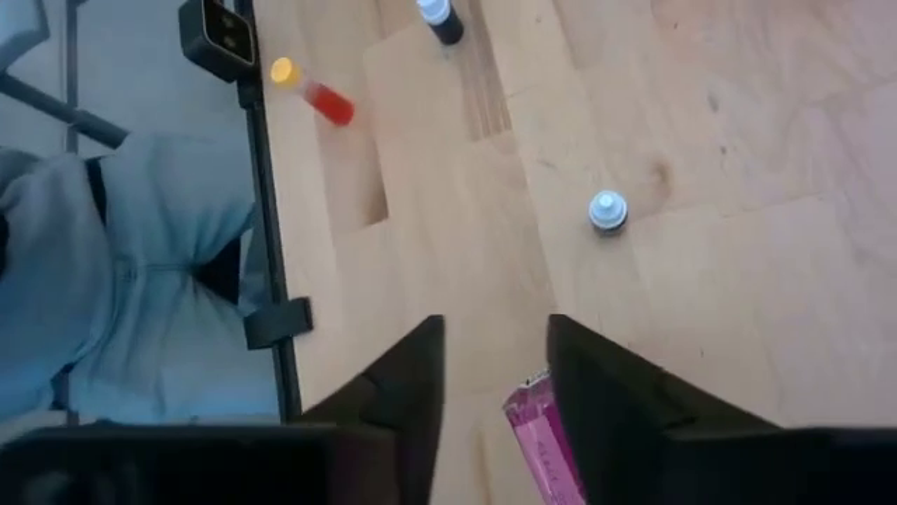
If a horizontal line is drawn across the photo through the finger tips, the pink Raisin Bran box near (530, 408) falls below it.
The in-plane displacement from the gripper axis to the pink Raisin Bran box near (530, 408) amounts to 14 millimeters to the right and 37 millimeters down.
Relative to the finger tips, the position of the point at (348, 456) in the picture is lower.
